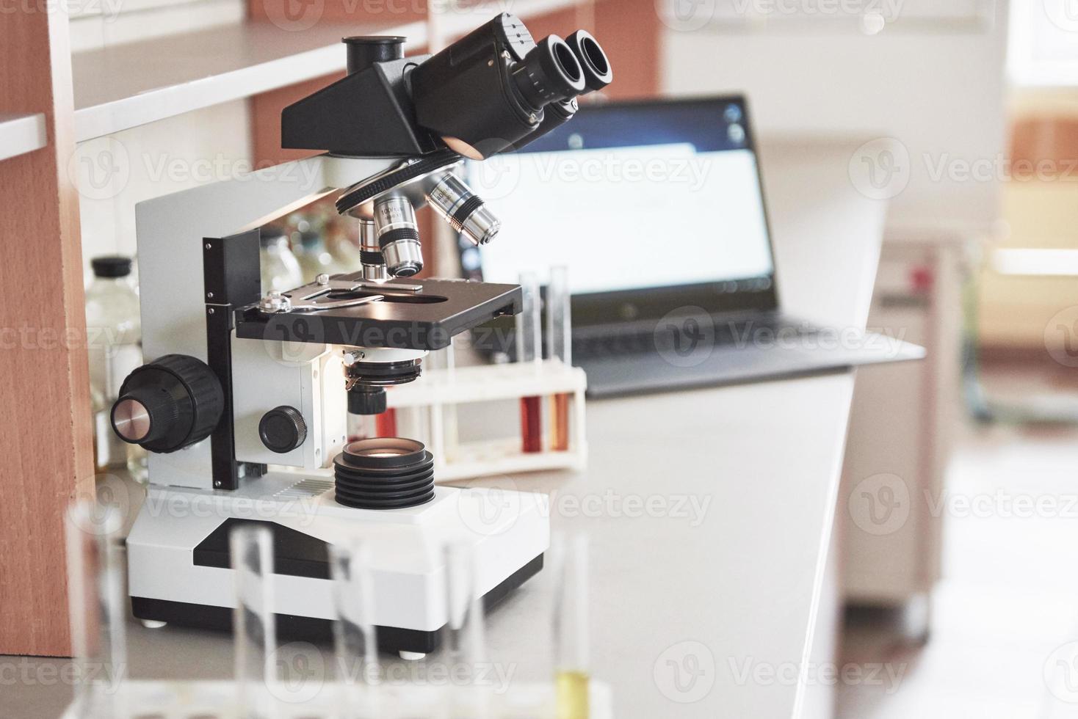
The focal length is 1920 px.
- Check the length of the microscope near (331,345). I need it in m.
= 0.37
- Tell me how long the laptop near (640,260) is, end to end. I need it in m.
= 0.37
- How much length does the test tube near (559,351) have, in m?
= 0.13
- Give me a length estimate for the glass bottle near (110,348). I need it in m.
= 0.14
